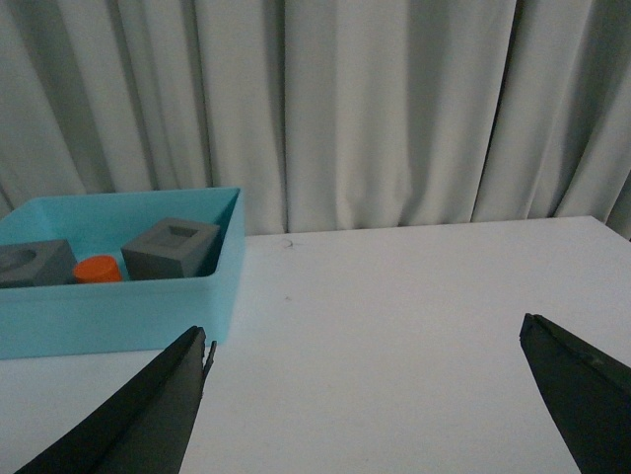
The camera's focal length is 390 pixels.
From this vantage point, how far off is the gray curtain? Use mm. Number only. 559
